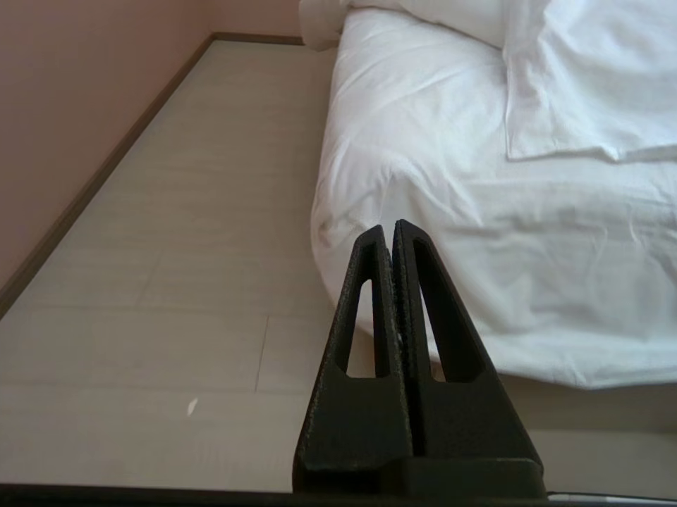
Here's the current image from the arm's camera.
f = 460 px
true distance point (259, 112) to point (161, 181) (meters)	0.58
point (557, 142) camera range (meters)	0.46
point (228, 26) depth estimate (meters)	2.47
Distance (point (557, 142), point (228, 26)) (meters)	2.43
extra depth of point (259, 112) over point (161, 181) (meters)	0.41
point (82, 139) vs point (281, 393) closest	point (281, 393)
